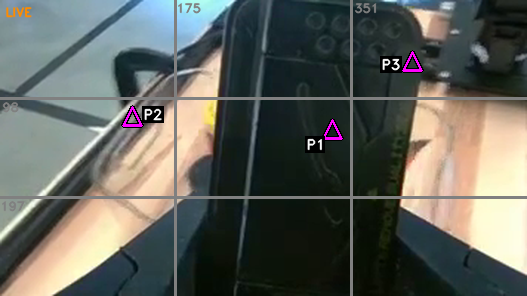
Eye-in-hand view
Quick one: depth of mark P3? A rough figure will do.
Roughly 75 millimeters.
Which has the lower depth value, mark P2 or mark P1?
Mark P1.
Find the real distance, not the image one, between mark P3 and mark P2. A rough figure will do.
Roughly 516 millimeters.
